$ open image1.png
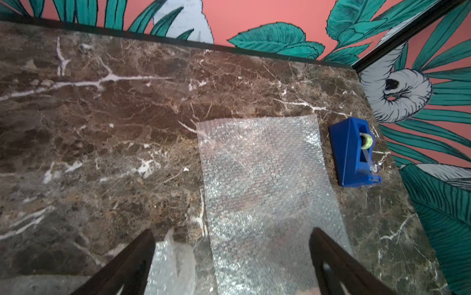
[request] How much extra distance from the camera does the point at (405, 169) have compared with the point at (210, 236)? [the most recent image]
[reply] 10.3 inches
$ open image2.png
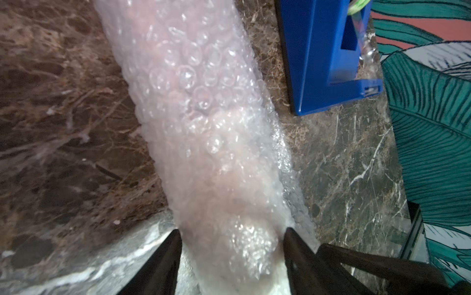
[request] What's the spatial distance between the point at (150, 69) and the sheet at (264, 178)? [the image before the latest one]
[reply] 11.9 inches
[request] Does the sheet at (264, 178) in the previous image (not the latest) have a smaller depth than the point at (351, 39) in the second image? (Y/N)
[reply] N
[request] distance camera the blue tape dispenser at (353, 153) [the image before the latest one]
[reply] 15.1 inches
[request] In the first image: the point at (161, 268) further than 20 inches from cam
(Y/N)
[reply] N
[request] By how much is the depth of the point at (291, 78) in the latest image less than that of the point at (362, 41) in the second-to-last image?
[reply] 13.9 inches
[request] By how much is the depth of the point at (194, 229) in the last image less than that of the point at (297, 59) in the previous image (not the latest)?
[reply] 16.3 inches
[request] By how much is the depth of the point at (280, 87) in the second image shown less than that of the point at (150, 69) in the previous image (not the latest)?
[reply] 5.5 inches
